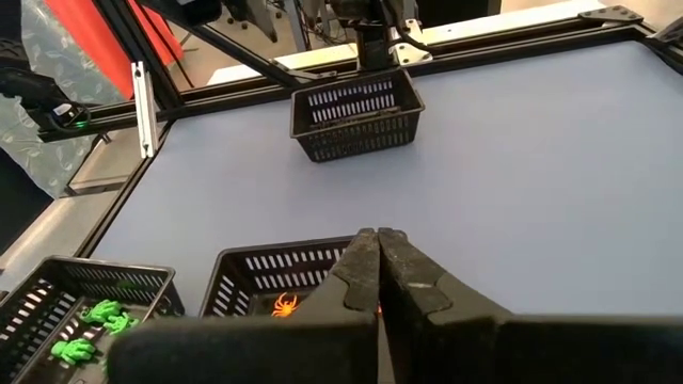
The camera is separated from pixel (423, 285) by 7 cm.
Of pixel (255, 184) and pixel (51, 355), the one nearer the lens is pixel (51, 355).
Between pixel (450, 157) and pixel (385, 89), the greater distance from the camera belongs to pixel (385, 89).
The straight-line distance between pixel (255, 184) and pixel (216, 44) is 24 cm.
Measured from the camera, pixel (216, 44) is 52 cm away.
